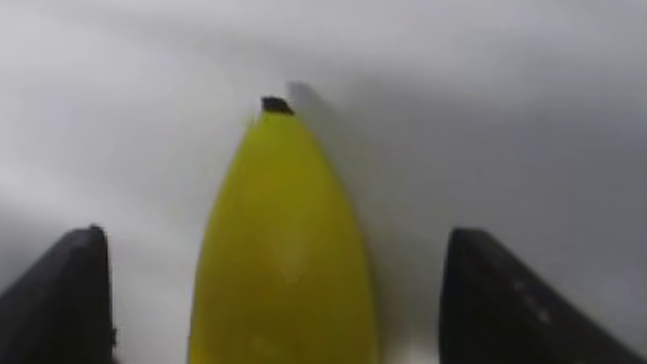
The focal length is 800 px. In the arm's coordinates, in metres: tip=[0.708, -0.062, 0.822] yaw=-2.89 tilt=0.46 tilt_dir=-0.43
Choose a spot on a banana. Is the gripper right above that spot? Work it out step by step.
Banana: pixel (286, 322)
Spot straight below the gripper: (300, 281)
Gap right in the image ≈ -0.002 m
Gap up in the image ≈ -0.007 m
Image right, in the arm's axes = (cos(yaw), sin(yaw)) = (cos(-2.89), sin(-2.89)) = (-0.969, -0.249)
Image up, in the arm's axes = (-sin(yaw), cos(yaw)) = (0.249, -0.969)
Move = gap right × image right + gap up × image up = -0.002 × (-0.969, -0.249) + (-0.007) × (0.249, -0.969) = (0.000, 0.007) m
New position = tip + move = (0.708, -0.062) + (0.000, 0.007) = (0.708, -0.055) m
Length of the move = √(0.000² + 0.007²) = 0.007 m
Lined up (within 0.02 m)? 0.007 < 0.02, so yes
